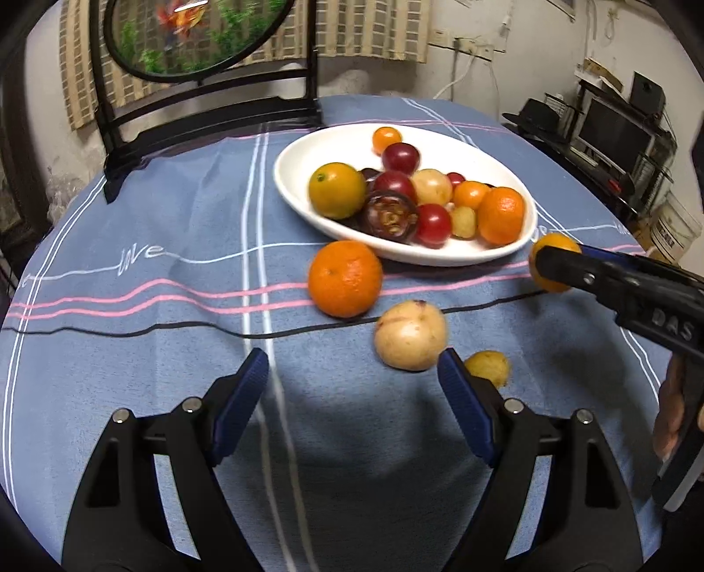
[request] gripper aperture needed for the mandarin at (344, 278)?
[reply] Looks like 4.3 cm.
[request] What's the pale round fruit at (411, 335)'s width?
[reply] Best guess: 4.0 cm.
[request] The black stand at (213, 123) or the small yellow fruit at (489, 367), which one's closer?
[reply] Pretty sure it's the small yellow fruit.
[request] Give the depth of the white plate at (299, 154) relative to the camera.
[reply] It's roughly 25.8 cm from the lens.
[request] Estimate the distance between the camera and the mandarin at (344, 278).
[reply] That's 14.5 cm.
